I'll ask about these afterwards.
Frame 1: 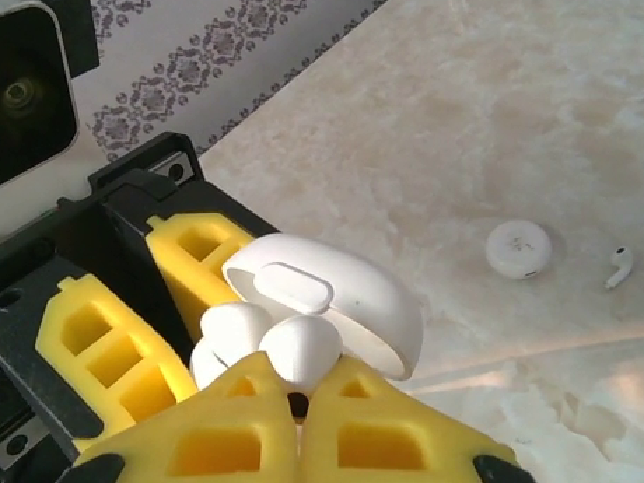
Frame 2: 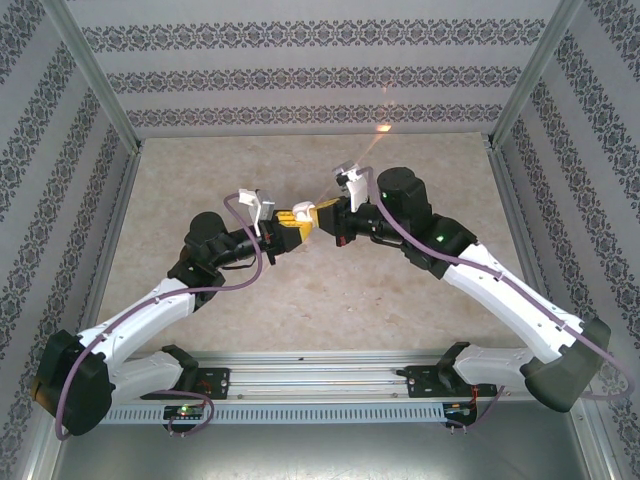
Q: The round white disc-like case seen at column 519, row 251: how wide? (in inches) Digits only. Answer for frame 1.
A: 2.0
